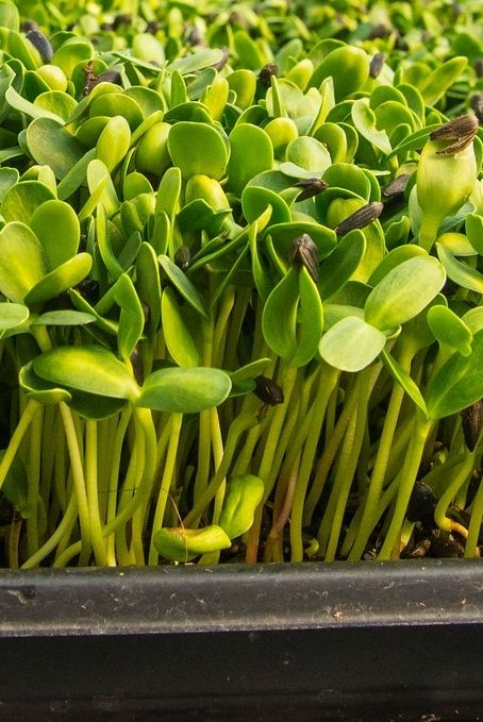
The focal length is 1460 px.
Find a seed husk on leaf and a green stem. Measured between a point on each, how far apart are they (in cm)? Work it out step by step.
Seed husk on leaf: pixel (360, 218), depth ≈ 31.6 cm
Green stem: pixel (382, 462), depth ≈ 33.6 cm
Offset across the image ≈ 5.5 cm
Depth offset = 33.6 - 31.6 = 2.0 cm
Distance = √(offset across the image² + depth offset²) = √(5.5² + 2.0²) = 5.9 cm
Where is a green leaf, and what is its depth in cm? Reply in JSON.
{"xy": [86, 371], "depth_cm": 29.4}
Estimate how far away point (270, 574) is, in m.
0.302
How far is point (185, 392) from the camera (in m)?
0.289
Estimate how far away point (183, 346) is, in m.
0.309
